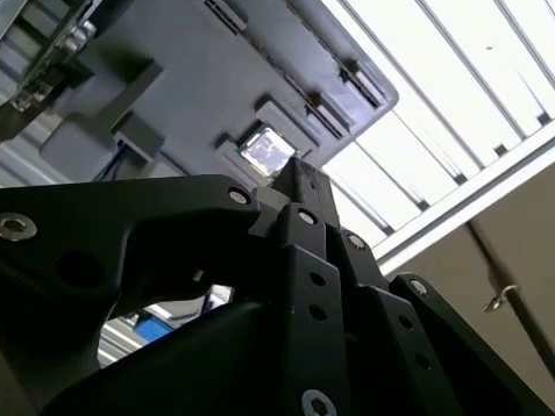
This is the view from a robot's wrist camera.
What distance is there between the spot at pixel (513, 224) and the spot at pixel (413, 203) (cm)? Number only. 38.8
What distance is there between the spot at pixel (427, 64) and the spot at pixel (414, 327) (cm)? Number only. 30.0
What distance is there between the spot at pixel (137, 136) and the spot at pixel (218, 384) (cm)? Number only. 30.6
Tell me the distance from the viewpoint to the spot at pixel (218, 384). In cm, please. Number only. 6.8
